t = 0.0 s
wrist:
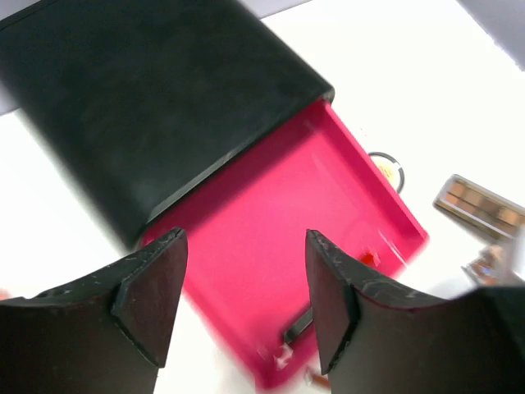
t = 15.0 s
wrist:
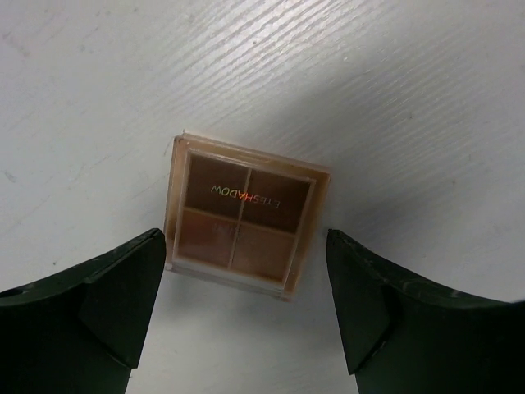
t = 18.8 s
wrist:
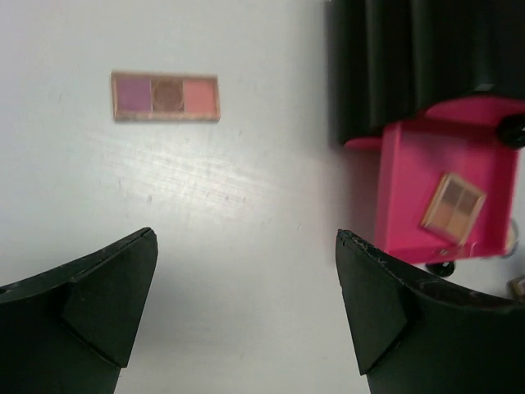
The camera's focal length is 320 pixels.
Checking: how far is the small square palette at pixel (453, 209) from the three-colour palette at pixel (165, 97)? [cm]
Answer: Around 33.9 centimetres.
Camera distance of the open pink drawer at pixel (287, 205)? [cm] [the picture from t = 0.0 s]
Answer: The camera is 26.1 centimetres from the open pink drawer at pixel (287, 205).
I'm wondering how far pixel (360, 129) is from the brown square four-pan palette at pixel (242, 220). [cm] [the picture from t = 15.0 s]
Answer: They're about 6.4 centimetres apart.
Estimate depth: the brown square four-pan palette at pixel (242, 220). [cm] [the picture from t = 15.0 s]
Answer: Close to 14.7 centimetres.
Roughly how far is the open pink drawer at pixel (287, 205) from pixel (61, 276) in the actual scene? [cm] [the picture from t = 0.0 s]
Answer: About 26.7 centimetres apart.
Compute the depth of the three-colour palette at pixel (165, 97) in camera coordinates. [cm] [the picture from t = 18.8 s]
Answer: The three-colour palette at pixel (165, 97) sits about 32.6 centimetres away.
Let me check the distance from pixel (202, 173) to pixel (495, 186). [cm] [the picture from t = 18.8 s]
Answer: They're about 33.7 centimetres apart.
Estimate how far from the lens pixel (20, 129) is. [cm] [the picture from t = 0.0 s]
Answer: About 40.0 centimetres.
